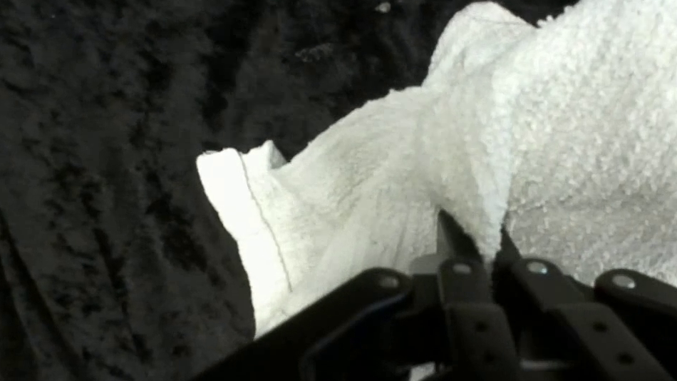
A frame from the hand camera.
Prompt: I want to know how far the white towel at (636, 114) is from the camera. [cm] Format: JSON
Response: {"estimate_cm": 14}

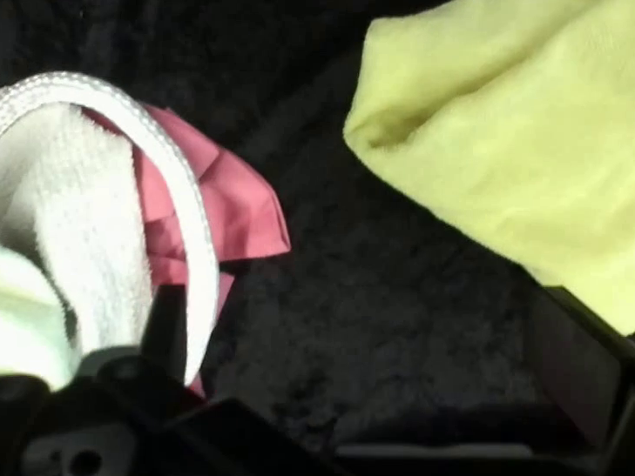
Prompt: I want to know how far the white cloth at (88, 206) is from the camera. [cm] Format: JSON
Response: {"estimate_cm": 27}

